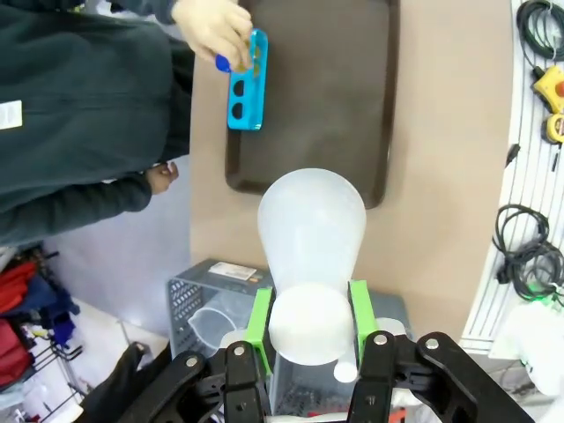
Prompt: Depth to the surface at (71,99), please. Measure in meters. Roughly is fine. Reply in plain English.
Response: The distance between the lens and the surface at (71,99) is 0.43 meters.

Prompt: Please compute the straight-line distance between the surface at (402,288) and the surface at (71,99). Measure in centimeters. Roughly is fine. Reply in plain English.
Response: A string stretched from the surface at (402,288) to the surface at (71,99) would measure 68 centimeters.

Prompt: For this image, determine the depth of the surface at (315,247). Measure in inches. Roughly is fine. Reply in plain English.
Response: In this image, the depth of the surface at (315,247) is roughly 7 inches.

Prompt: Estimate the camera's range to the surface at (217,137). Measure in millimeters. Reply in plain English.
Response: In camera coordinates, the surface at (217,137) has a depth of 596 millimeters.

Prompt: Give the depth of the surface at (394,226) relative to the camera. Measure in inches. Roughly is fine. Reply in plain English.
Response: Measured from the camera, the surface at (394,226) is 22 inches away.

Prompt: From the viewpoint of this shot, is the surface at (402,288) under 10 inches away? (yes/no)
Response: no

